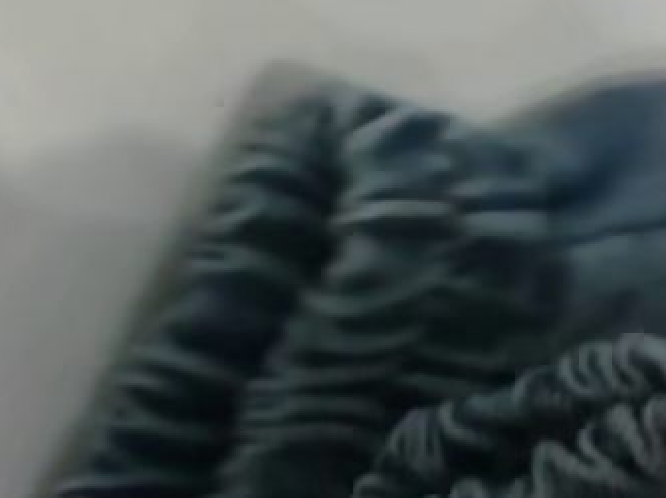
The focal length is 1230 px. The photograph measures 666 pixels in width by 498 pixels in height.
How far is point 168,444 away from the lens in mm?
159

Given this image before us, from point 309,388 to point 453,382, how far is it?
20 millimetres

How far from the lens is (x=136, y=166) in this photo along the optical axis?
0.493ft

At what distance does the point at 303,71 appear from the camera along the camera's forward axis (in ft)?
0.534

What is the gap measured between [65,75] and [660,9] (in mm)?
106

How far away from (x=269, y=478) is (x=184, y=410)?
0.047 ft

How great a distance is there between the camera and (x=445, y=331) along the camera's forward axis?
166 mm

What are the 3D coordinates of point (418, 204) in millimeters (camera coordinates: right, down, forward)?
(12, -6, 167)

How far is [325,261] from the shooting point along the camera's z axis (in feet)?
0.540

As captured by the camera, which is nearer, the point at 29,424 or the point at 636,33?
the point at 29,424

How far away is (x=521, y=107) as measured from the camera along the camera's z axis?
0.189m

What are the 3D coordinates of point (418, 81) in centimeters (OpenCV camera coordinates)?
(1.2, -2.3, 17.5)

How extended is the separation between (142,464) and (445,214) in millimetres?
52

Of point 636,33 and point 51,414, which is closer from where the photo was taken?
point 51,414

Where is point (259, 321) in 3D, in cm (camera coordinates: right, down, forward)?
(-1.0, 1.0, 16.2)

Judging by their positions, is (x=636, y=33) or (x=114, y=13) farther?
(x=636, y=33)

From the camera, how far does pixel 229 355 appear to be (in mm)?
161

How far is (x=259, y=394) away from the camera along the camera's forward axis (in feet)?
0.531

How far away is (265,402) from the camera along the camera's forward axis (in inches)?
6.36

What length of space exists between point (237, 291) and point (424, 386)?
0.093 ft
